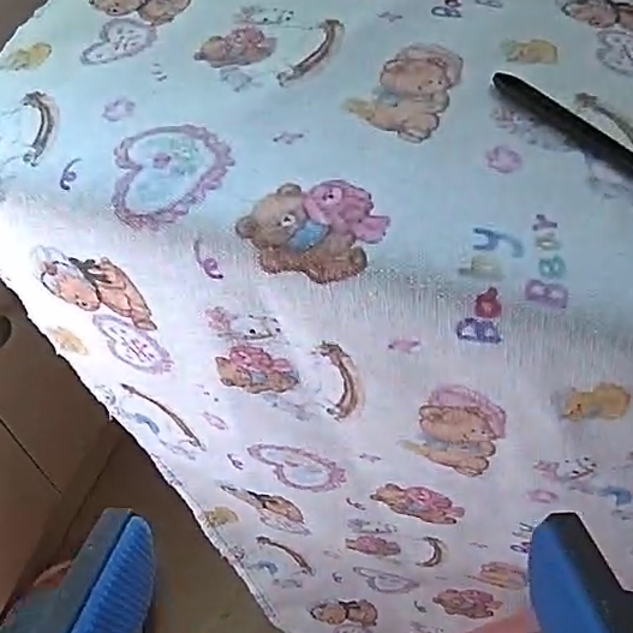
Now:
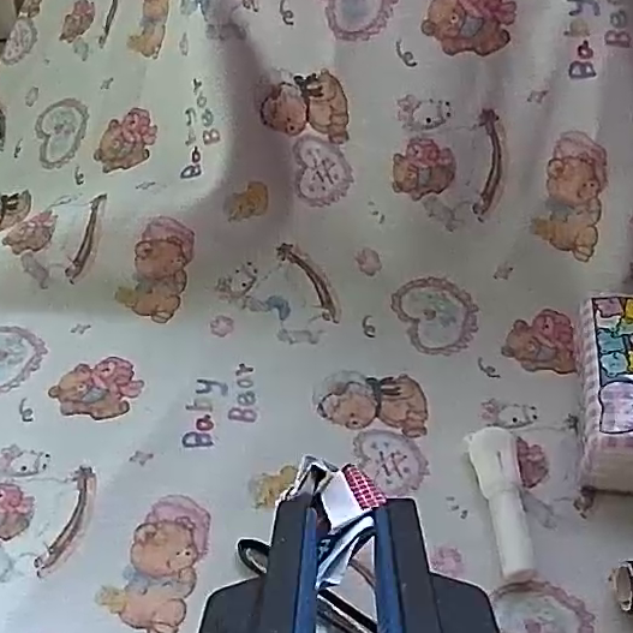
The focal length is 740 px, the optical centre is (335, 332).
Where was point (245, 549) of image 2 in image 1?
[501, 81]
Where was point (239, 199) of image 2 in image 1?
out of view
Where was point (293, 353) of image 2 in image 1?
out of view
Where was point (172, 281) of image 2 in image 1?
out of view
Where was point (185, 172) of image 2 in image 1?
out of view
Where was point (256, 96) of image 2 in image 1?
out of view
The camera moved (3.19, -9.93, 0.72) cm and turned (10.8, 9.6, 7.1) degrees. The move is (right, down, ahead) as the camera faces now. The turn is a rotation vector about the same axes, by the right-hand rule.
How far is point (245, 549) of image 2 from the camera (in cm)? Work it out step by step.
In image 1: (501, 81)
Lens distortion: too large to triangulate
Depth by eye ≈ 20.8 cm
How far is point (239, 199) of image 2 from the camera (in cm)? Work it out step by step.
In image 1: out of view, so can't triangulate
Depth by eye ≈ 28.0 cm
